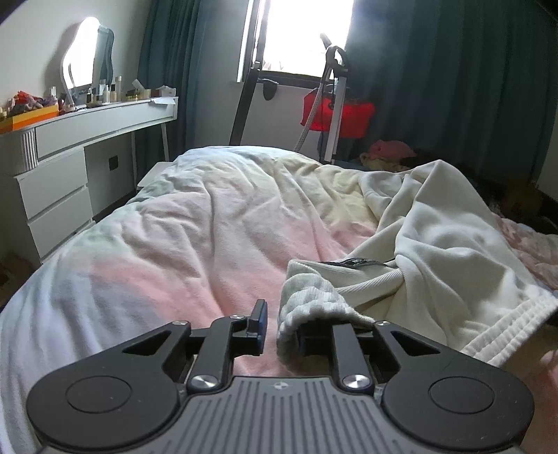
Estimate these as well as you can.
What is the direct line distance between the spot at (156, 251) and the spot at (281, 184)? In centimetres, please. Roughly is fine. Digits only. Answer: 27
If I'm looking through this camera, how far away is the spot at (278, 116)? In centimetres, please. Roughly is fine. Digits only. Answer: 160
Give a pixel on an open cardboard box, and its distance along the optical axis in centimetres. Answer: not in frame
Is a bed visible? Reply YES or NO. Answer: YES
